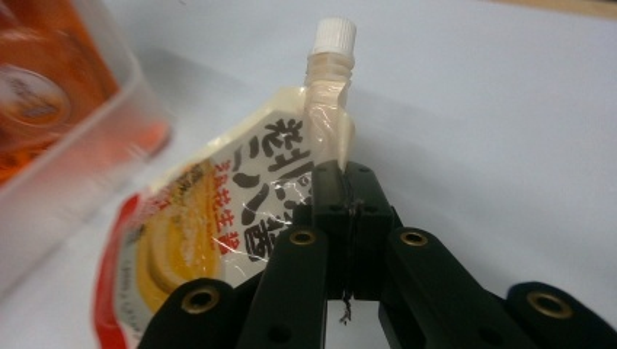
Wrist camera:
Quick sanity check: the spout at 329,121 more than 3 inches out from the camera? yes
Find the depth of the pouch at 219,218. 10.7 centimeters
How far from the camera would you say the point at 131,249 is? 13.6 centimeters
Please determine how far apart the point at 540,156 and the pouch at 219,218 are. 16.0 centimeters
